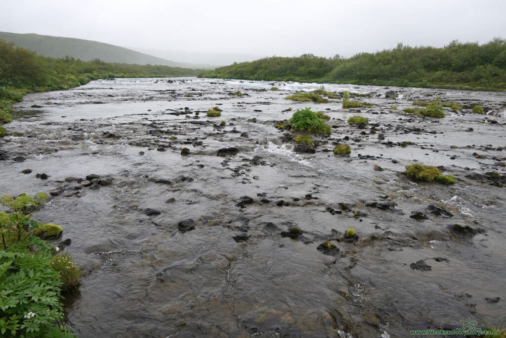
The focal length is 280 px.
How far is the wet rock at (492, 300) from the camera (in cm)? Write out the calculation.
Opposite edges: (485, 300), (500, 299)
True span ≈ 29.4 cm
Apparent span = √((500 − 485)² + (300 − 299)²) = 15 px
Distance = focal length × true span / apparent span = 280 × 29.4 / 15 = 548.8 cm
